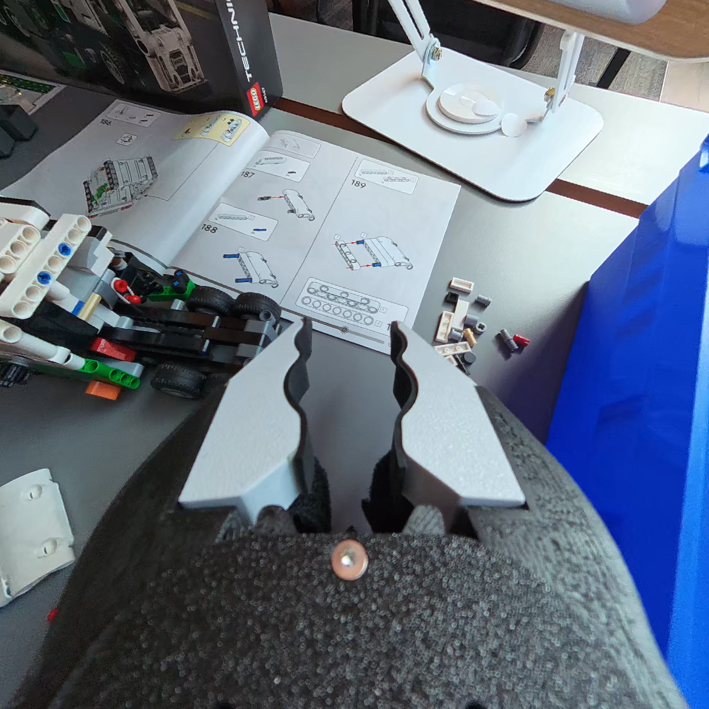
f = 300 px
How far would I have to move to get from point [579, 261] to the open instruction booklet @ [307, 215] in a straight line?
8.7 in
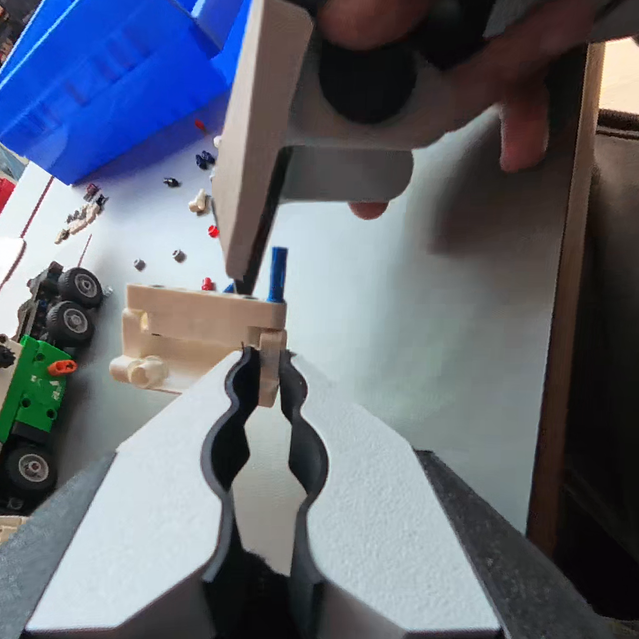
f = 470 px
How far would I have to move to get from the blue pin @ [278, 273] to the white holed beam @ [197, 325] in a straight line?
1.2 in
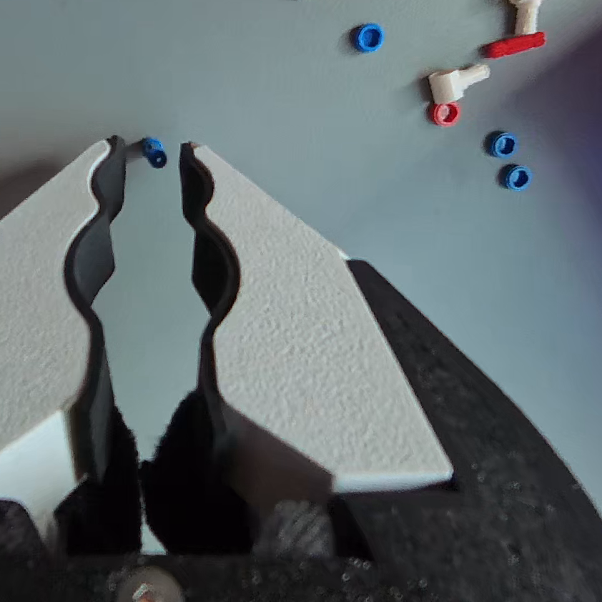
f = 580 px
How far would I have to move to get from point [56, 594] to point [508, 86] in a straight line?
7.0 in
